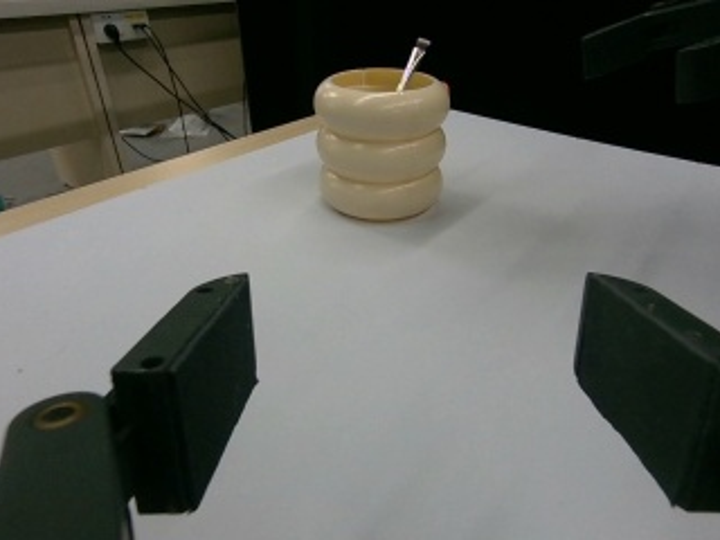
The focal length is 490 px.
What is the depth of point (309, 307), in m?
0.302
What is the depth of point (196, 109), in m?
1.675
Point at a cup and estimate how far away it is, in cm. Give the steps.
Position in the image: (379, 140)
Endpoints: (318, 144), (444, 144)
Span in the image = 444 - 318 = 126 px
Actual span ≈ 9.7 cm
Distance from the camera = focal length · actual span / span in the image = 490 · 9.7 / 126 = 37.7 cm
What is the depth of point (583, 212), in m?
0.417
